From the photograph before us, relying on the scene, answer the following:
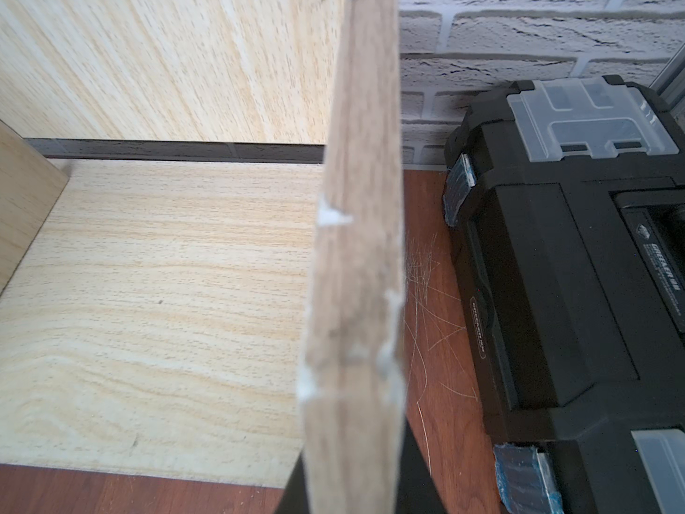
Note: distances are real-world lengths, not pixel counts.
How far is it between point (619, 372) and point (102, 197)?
0.33 meters

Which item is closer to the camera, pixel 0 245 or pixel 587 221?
pixel 0 245

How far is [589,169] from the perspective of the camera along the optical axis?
10.37 inches

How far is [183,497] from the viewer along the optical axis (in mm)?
328

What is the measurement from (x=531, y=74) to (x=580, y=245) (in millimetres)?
246

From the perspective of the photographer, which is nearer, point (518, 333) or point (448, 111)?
point (518, 333)

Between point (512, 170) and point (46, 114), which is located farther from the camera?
point (512, 170)

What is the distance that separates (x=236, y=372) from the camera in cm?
14.8

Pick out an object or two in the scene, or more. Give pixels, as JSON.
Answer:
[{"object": "end panel", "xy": [353, 260]}]

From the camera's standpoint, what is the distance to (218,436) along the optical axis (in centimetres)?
14.1

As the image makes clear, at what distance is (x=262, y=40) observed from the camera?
114 millimetres

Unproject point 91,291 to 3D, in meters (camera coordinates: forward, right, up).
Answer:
(0.172, -0.128, -0.016)

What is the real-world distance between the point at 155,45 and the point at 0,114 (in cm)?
10.7

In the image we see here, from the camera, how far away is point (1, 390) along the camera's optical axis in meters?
0.16

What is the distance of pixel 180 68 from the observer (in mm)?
126

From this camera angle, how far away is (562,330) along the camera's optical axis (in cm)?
21.1

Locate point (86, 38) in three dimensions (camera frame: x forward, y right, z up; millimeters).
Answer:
(120, -93, 75)

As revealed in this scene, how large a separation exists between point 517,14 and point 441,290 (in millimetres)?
299
